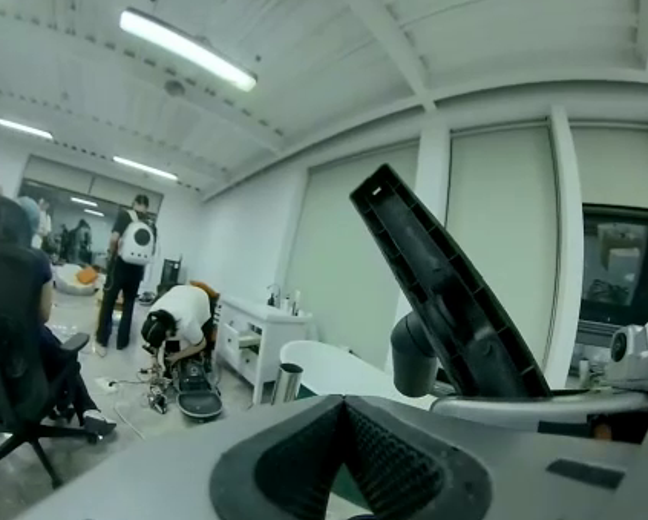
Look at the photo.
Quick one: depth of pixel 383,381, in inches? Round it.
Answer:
Estimated at 54 inches.
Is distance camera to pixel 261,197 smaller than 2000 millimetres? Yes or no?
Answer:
No.
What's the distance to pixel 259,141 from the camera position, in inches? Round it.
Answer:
About 107 inches.
